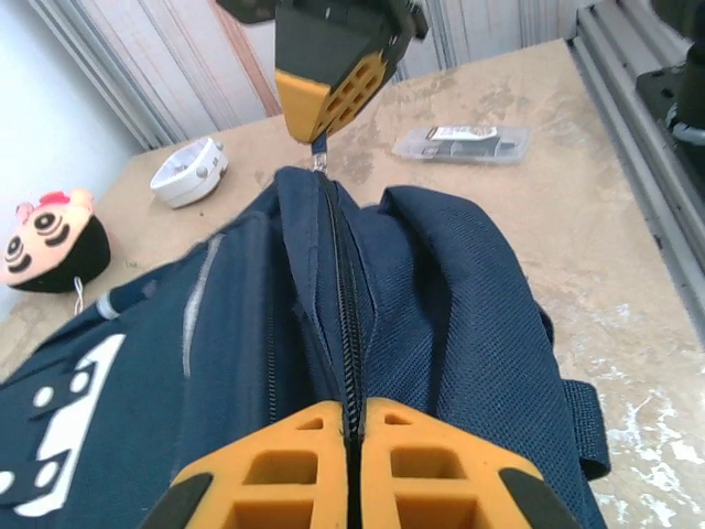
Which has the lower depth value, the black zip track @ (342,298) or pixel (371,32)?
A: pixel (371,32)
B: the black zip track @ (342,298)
B: the black zip track @ (342,298)
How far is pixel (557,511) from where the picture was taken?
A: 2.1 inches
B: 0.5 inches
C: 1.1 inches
A: 2.1 inches
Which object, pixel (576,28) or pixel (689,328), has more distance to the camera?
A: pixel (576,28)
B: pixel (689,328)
A: pixel (576,28)
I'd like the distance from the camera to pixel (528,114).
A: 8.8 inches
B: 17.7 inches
B: 17.7 inches
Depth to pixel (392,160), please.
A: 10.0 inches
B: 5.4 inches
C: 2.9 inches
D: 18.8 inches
D: 18.8 inches
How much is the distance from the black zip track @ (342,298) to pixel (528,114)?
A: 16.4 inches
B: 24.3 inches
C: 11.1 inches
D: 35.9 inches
A: 16.4 inches
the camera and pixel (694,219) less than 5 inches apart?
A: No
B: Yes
A: No
